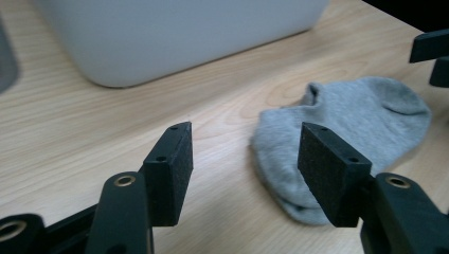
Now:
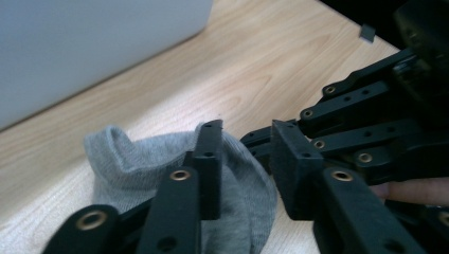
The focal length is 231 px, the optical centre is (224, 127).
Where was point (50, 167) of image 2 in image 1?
[239, 84]
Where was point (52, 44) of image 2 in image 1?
[256, 11]
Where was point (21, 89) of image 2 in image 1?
[231, 36]
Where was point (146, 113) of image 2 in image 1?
[286, 68]
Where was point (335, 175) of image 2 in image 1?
on the gripper
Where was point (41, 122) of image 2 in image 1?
[227, 62]
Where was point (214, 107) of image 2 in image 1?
[329, 73]
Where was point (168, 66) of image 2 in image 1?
[293, 45]
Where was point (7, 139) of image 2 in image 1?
[213, 67]
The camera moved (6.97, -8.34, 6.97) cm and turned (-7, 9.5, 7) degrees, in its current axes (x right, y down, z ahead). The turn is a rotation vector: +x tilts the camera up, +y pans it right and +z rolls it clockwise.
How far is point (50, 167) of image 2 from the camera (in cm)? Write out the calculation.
In image 1: (239, 84)
Lens distortion: small
Without the rotation = (239, 84) rotated by (7, -9.5, -7) degrees = (193, 54)
Parallax in x = 193 - 50 = 143 px
Pixels from centre = 193 - 224 = -31 px
Depth = (focal length * move right - pixels from centre * move ahead) / parallax = (231 * 6.97 - (-31) * 6.97) / 143 = (1610.07 - (-216.07)) / 143 = 1826.14 / 143 = 12.8 cm
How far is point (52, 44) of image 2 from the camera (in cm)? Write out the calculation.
In image 1: (256, 11)
Lens distortion: small
Without the rotation = (256, 11) rotated by (7, -9.5, -7) degrees = (201, -27)
Parallax in x = 201 - 52 = 149 px
Pixels from centre = 201 - 224 = -23 px
Depth = (focal length * move right - pixels from centre * move ahead) / parallax = (231 * 6.97 - (-23) * 6.97) / 149 = (1610.07 - (-160.31)) / 149 = 1770.38 / 149 = 11.9 cm
